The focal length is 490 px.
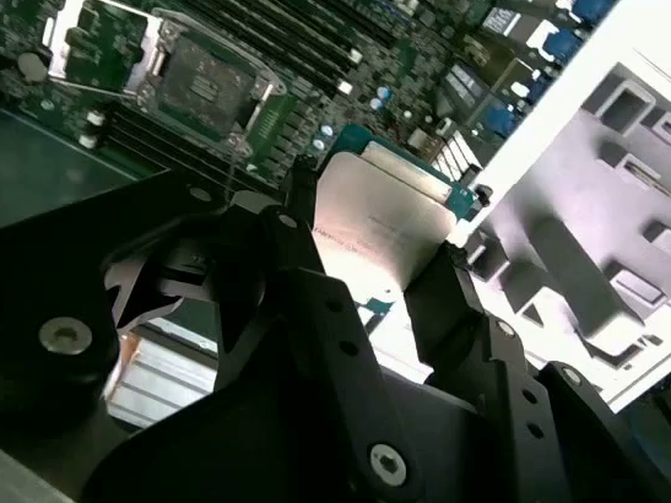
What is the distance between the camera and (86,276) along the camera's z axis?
0.236 feet

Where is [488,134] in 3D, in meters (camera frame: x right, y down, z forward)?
(0.080, -0.061, 0.253)

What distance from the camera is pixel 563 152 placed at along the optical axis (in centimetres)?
38.7

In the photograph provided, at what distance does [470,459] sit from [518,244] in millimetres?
382

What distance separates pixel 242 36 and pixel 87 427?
1.069 ft

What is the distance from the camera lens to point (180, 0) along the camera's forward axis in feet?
1.074

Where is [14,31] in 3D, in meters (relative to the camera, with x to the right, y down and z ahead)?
(-0.227, -0.156, 0.343)

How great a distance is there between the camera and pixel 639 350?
1.437 ft

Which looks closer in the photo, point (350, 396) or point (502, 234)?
point (350, 396)

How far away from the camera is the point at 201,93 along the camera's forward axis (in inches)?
14.06

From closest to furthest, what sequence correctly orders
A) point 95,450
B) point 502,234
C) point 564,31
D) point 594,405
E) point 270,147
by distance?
1. point 95,450
2. point 594,405
3. point 564,31
4. point 270,147
5. point 502,234

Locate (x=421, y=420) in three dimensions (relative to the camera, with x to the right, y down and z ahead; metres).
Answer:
(0.014, 0.028, 0.080)

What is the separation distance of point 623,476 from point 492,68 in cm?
22.6

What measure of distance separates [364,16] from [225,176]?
158mm

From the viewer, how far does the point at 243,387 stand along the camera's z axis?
72 millimetres

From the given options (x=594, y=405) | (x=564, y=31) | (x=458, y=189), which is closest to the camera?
(x=594, y=405)

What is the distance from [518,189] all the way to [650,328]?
0.723ft

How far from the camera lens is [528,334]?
487 millimetres

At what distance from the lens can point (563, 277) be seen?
0.364 meters

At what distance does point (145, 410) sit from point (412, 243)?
0.511 metres

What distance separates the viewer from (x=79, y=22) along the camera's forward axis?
0.338 metres

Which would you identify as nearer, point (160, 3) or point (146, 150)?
point (160, 3)

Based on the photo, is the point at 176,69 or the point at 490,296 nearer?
the point at 176,69
